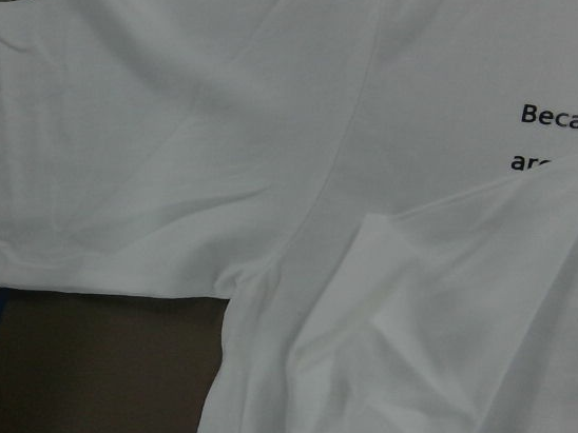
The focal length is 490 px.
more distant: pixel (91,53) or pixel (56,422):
pixel (91,53)
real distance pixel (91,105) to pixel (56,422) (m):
0.176
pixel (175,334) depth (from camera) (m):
0.245
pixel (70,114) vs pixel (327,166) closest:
pixel (327,166)
